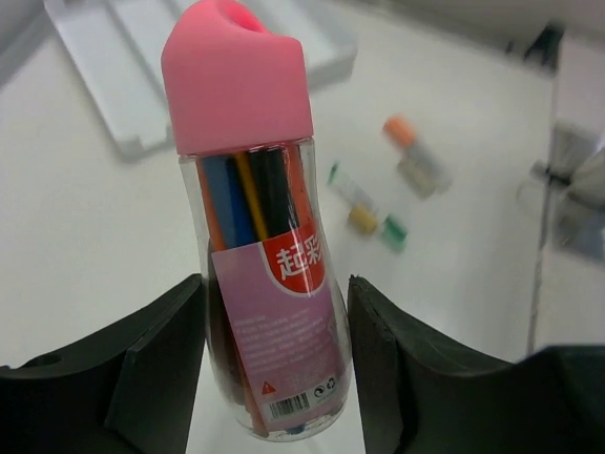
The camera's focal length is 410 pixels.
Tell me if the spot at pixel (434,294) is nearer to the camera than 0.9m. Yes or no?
yes
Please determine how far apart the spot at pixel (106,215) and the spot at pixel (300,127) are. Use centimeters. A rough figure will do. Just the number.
40
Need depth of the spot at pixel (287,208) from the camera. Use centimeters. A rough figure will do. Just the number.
12
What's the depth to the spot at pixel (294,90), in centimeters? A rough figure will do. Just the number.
12
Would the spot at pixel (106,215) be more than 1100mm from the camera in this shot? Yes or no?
no
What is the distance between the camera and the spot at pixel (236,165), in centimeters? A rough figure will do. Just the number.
11
